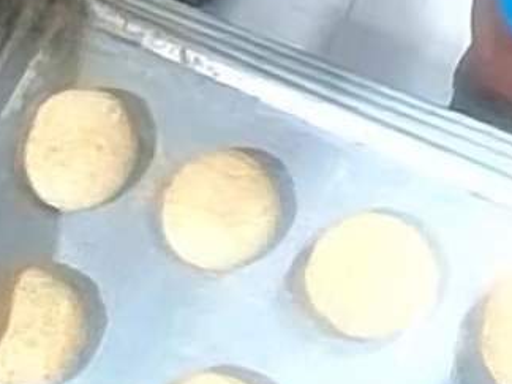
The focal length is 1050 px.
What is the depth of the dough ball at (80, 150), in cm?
45.1
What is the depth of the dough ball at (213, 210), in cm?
44.1
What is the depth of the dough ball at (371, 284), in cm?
43.2
